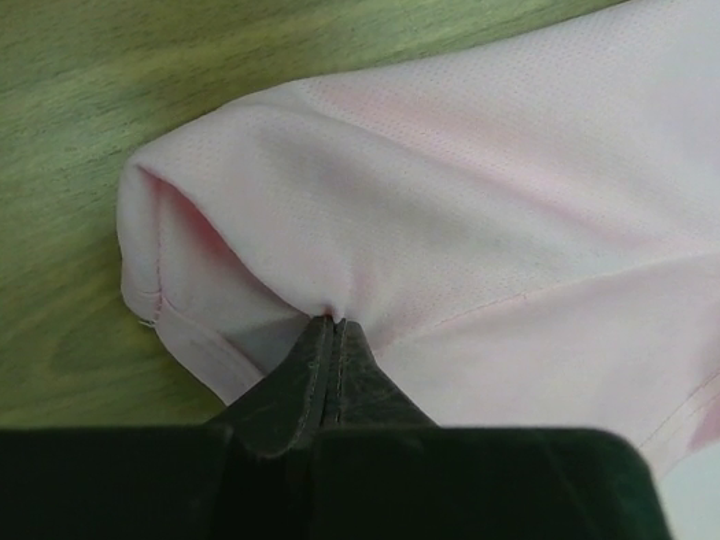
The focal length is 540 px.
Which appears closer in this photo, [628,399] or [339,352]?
[339,352]

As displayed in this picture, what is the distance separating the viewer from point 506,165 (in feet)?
0.490

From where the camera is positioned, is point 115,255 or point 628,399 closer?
point 115,255

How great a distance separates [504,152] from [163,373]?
0.110 meters

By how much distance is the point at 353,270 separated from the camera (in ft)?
0.482

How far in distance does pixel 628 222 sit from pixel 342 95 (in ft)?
0.314

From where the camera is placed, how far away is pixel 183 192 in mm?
127

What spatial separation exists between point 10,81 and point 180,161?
39 millimetres

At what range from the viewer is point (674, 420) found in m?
0.192

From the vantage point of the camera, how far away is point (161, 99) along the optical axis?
124mm

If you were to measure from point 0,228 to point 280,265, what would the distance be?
6.5 cm

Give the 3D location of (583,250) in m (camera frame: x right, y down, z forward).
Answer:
(0.067, -0.006, 0.161)

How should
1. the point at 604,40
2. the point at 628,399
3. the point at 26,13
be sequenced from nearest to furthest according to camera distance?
the point at 26,13
the point at 604,40
the point at 628,399

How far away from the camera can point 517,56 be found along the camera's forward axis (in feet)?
0.464

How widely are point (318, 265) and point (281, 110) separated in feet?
0.133

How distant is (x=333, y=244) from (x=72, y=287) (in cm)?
6.6

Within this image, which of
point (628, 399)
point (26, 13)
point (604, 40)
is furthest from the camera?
point (628, 399)

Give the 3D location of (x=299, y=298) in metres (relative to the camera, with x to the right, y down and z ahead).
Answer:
(-0.016, 0.007, 0.144)

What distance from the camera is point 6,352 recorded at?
131 mm

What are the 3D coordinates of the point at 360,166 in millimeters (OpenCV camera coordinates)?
(0, -26, 137)

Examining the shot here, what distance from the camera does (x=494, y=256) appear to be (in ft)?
0.506

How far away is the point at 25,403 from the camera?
0.135 m

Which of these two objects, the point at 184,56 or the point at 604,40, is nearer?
the point at 184,56
